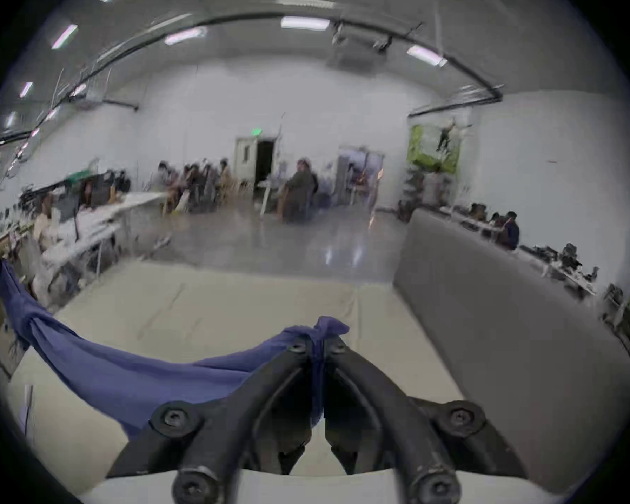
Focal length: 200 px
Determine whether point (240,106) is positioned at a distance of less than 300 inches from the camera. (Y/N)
Y.
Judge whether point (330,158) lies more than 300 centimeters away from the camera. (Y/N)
Y.
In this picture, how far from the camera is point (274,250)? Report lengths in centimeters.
About 283.4 centimeters.
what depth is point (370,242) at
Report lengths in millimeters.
About 3697 millimeters.
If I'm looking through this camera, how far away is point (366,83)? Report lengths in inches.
About 202.2 inches.
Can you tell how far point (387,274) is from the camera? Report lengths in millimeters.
About 2517 millimeters.
